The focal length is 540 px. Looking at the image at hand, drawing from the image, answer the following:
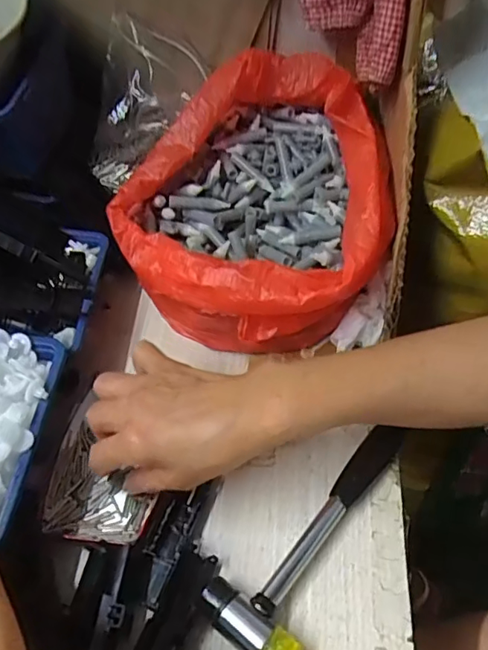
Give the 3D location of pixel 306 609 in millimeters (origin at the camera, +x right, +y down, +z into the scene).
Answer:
(37, 169, 308)

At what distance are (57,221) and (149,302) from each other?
100 mm

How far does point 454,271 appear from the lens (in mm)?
444

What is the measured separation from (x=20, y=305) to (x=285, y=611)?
272 millimetres

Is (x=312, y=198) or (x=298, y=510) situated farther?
(x=312, y=198)

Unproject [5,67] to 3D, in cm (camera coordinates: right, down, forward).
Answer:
(-16.7, -18.0, 39.3)

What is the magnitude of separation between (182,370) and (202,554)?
0.118 m

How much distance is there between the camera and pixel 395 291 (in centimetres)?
39.3

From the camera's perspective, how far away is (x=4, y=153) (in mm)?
428

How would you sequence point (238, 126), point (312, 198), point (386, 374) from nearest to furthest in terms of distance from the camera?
point (386, 374) → point (312, 198) → point (238, 126)

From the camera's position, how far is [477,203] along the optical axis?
402 millimetres

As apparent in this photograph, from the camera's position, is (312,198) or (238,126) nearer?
(312,198)

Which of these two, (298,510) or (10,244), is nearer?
(298,510)

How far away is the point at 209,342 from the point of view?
0.419 meters

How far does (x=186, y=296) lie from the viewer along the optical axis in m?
0.380

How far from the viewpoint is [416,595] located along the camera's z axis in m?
0.801

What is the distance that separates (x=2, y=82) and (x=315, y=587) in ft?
1.315

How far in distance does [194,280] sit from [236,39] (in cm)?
25.9

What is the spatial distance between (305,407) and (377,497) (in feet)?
0.327

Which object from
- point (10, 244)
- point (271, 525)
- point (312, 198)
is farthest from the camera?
point (312, 198)

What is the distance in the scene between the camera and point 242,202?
46.1 cm

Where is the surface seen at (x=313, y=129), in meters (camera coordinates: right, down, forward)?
(0.061, -0.170, 0.474)

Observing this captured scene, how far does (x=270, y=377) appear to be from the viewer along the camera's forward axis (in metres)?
0.309
